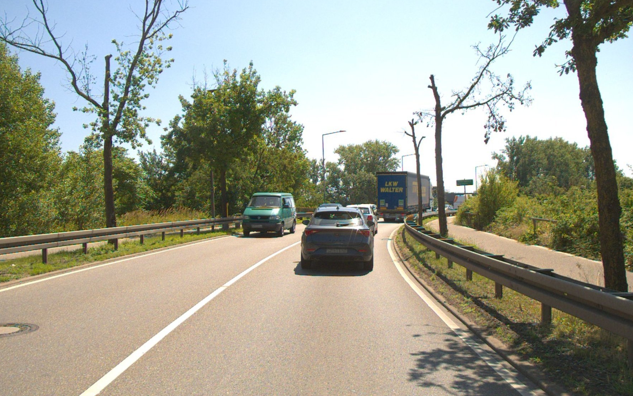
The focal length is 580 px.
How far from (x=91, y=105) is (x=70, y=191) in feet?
29.6

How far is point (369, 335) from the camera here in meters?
6.74

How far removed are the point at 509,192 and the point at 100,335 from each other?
23381mm

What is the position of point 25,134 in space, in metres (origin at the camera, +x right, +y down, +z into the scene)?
(-9.72, -2.01, 19.22)

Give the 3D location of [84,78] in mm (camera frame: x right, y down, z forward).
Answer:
(-7768, -3795, 19260)

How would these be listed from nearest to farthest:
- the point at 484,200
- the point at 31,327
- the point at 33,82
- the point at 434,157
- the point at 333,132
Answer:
the point at 31,327
the point at 434,157
the point at 33,82
the point at 484,200
the point at 333,132

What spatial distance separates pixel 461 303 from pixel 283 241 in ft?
48.8

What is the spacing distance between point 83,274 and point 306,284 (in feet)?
15.9

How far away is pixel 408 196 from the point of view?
47.5 m

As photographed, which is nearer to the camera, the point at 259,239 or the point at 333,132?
the point at 259,239

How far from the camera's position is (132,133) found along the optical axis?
18.2 meters

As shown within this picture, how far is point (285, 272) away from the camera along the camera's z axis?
12987mm

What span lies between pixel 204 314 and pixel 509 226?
56.7ft

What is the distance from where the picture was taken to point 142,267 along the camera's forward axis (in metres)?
13.7

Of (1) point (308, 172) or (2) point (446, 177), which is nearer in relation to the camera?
(2) point (446, 177)

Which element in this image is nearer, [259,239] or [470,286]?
[470,286]

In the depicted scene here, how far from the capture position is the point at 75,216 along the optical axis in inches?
1048

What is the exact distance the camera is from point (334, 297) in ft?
31.2

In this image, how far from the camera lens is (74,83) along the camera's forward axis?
58.2ft

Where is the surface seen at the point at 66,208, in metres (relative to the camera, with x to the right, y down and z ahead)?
(-11.18, 0.44, 25.71)

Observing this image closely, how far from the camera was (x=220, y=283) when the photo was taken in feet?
36.6

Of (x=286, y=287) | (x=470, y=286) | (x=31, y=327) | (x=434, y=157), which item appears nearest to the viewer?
(x=31, y=327)

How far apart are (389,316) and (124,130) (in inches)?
517
